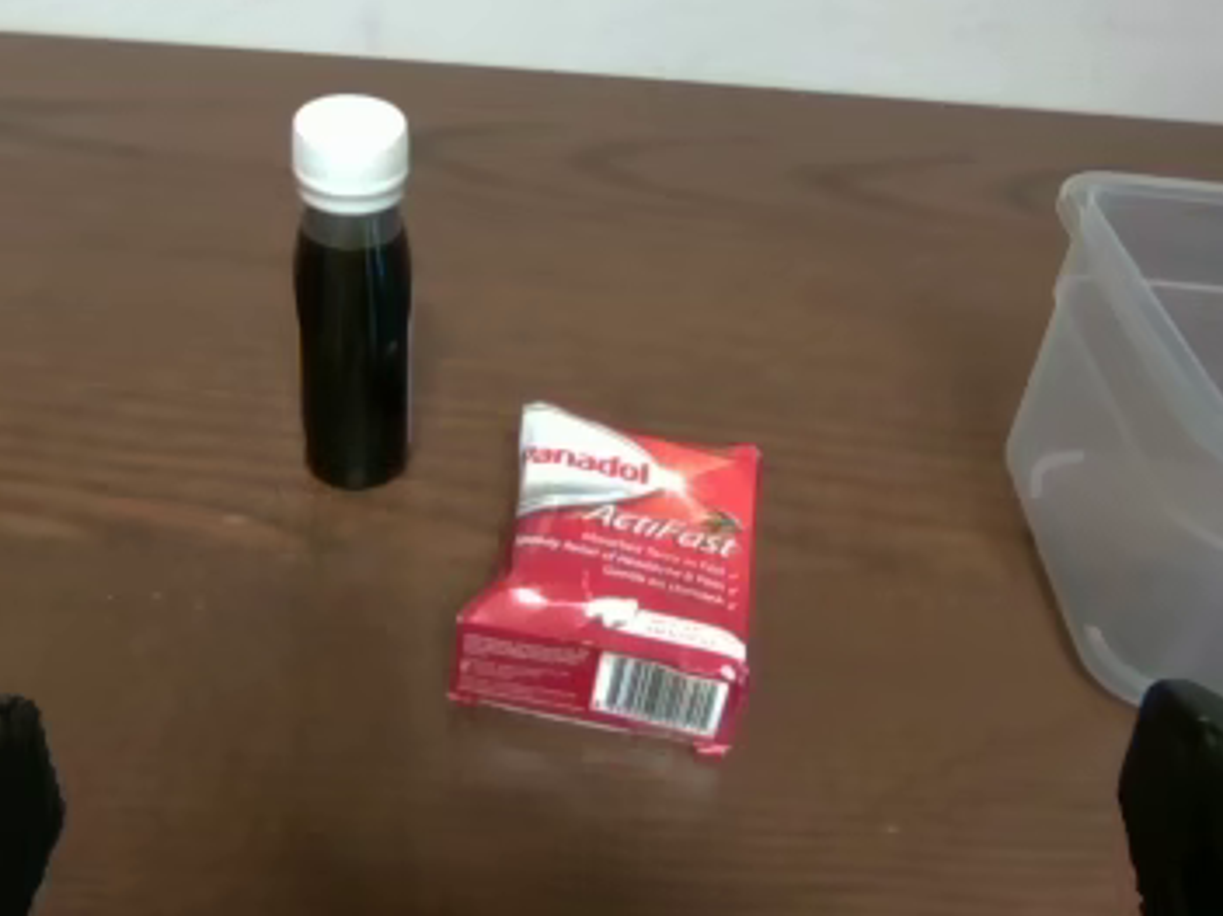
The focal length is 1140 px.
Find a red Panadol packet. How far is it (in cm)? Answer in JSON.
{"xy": [604, 635], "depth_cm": 26.6}
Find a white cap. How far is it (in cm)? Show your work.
Location: (350, 130)
Edge pixels: (350, 95), (350, 214)
Apparent size = 214 - 95 = 119 px
Actual size ≈ 3.0 cm
Distance = focal length * actual size / apparent size = 1140 * 3.0 / 119 = 28.7 cm
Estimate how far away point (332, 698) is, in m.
0.282
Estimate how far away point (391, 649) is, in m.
0.296
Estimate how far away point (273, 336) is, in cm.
39.9
